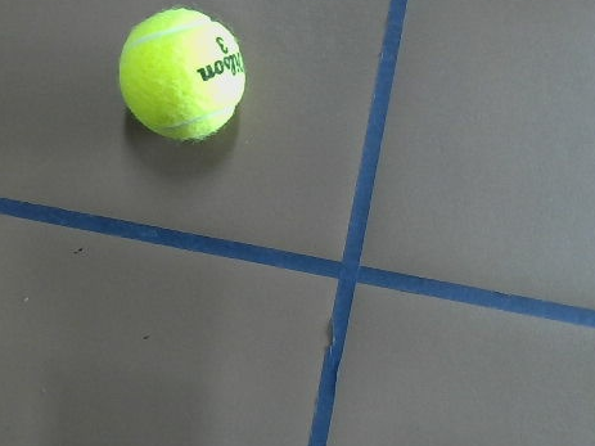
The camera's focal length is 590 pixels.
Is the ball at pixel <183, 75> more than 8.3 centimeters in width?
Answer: no
